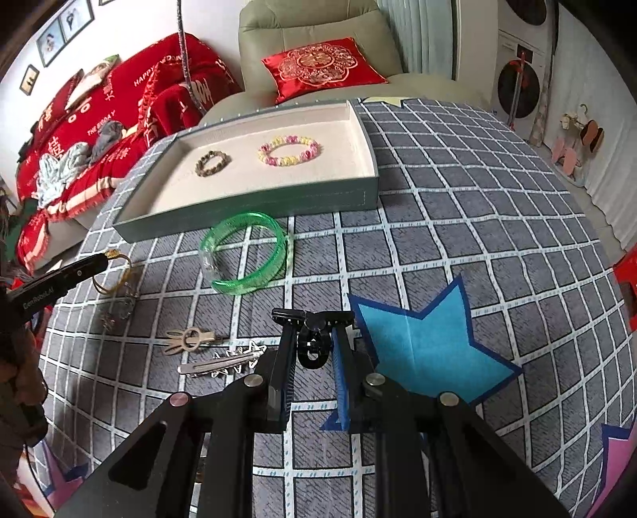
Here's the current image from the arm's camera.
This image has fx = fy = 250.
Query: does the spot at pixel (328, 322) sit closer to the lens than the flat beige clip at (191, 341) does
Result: Yes
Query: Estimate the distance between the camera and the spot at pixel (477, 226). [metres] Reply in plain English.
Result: The spot at pixel (477, 226) is at a depth of 0.179 meters.
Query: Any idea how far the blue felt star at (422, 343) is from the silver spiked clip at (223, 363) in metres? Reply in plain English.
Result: In the real scene, the blue felt star at (422, 343) and the silver spiked clip at (223, 363) are separated by 0.128 meters, point to point.
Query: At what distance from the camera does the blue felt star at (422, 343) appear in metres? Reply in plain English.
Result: Relative to the camera, the blue felt star at (422, 343) sits at a depth of 0.138 meters.
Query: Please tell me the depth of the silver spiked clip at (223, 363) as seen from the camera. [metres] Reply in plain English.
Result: The scene depth at the silver spiked clip at (223, 363) is 0.146 meters.
